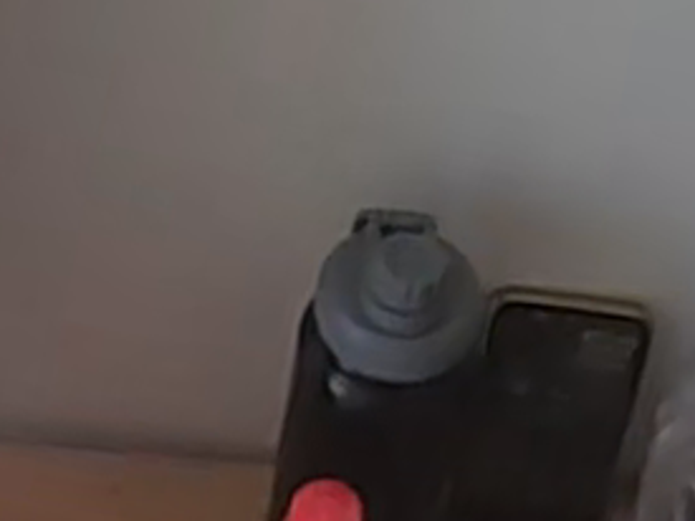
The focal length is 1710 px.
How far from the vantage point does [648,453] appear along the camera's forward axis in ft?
2.681

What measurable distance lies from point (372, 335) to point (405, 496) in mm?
130

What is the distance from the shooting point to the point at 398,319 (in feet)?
2.213

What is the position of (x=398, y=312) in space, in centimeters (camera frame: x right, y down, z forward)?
(2.0, 2.0, 67.3)

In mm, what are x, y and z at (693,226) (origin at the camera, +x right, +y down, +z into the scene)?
(161, -16, 798)

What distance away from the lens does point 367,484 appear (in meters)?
0.771

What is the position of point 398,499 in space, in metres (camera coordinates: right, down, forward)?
(0.023, 0.109, 0.788)

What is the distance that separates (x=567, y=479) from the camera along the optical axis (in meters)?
0.858

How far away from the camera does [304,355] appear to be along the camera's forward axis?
73.0 centimetres

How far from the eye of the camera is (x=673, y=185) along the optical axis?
2.606 ft

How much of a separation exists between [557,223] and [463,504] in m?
0.155

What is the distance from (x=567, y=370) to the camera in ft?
2.738

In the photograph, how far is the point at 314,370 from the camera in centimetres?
72.8

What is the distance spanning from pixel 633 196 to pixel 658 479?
13.6 centimetres

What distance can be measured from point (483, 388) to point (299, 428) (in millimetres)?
113

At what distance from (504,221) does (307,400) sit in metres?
0.135

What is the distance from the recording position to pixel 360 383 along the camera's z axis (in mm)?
716
